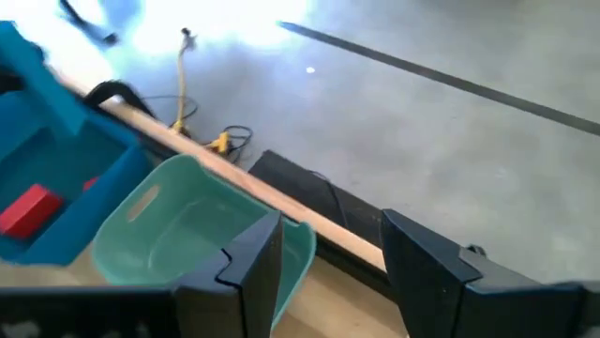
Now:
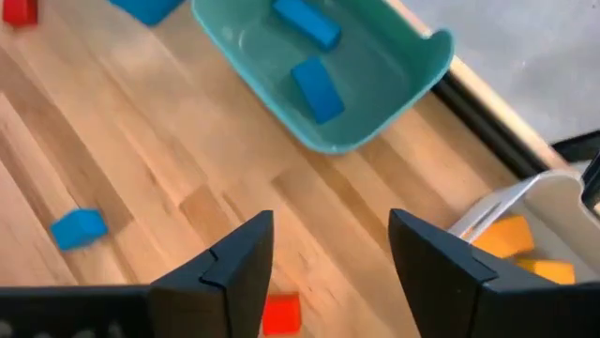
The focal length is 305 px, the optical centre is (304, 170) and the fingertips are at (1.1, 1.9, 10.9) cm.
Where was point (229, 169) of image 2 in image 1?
out of view
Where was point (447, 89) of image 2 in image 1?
[325, 252]
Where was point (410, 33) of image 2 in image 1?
[287, 224]
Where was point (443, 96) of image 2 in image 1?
[326, 258]
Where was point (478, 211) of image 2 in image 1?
out of view
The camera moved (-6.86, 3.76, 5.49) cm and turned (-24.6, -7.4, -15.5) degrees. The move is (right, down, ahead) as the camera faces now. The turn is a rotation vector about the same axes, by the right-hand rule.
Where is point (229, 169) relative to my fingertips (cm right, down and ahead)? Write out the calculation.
Same point in image 1: out of view, so can't triangulate
Estimated depth ~ 32.2 cm
Right of the camera = (x - centre x) * depth / focal length = (229 - 304) * 32.2 / 305 = -7.9 cm
Down from the camera = (y - centre y) * depth / focal length = (169 - 170) * 32.2 / 305 = -0.1 cm
From the fingertips = (right, down, depth) - fingertips = (-7.9, -0.1, 32.2) - (1.1, 1.9, 10.9) = (-9.0, -2.0, 21.3) cm
Would the fingertips close on that exact spot? no
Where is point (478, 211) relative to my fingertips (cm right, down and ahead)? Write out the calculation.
Same point in image 1: out of view, so can't triangulate
Estimated depth ~ 25.9 cm
Right of the camera = (x - centre x) * depth / focal length = (478 - 304) * 25.9 / 305 = 14.8 cm
Down from the camera = (y - centre y) * depth / focal length = (211 - 170) * 25.9 / 305 = 3.5 cm
From the fingertips = (right, down, depth) - fingertips = (14.8, 3.5, 25.9) - (1.1, 1.9, 10.9) = (13.7, 1.6, 15.0) cm
Would the fingertips close on that exact spot? no
